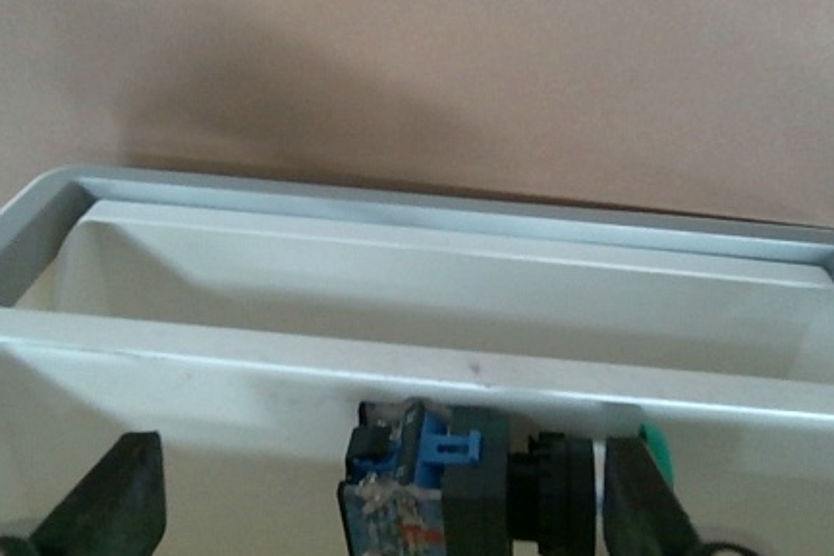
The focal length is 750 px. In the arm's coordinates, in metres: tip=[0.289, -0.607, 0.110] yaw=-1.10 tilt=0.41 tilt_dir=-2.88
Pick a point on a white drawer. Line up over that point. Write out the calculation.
White drawer: at (444, 371)
Spot straight below the gripper: (383, 478)
Gap right in the picture: about 0.012 m
Gap up in the picture: about 0.008 m
Picture right, in the arm's axes = (cos(yaw), sin(yaw)) = (cos(-1.10), sin(-1.10)) = (0.454, -0.891)
Picture up, in the arm's axes = (-sin(yaw), cos(yaw)) = (0.891, 0.454)
Move = gap right * picture right + gap up * picture up = 0.012 * (0.454, -0.891) + 0.008 * (0.891, 0.454) = (0.013, -0.007) m
New position = tip + move = (0.289, -0.607) + (0.013, -0.007) = (0.302, -0.614) m
Length of the move = sqrt(0.013^2 + (-0.007)^2) = 0.015 m
Lined up to begin with (within 0.02 m)? 0.015 < 0.02, so yes
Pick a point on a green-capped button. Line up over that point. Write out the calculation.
Green-capped button: at (466, 485)
Spot straight below the gripper: (383, 478)
Gap right in the picture: about 0.018 m
Gap up in the picture: about -0.007 m
Picture right, in the arm's axes = (cos(yaw), sin(yaw)) = (cos(-1.10), sin(-1.10)) = (0.454, -0.891)
Picture up, in the arm's axes = (-sin(yaw), cos(yaw)) = (0.891, 0.454)
Move = gap right * picture right + gap up * picture up = 0.018 * (0.454, -0.891) + (-0.007) * (0.891, 0.454) = (0.002, -0.019) m
New position = tip + move = (0.289, -0.607) + (0.002, -0.019) = (0.291, -0.626) m
Length of the move = sqrt(0.002^2 + (-0.019)^2) = 0.019 m
Lined up to begin with (within 0.02 m)? 0.019 < 0.02, so yes
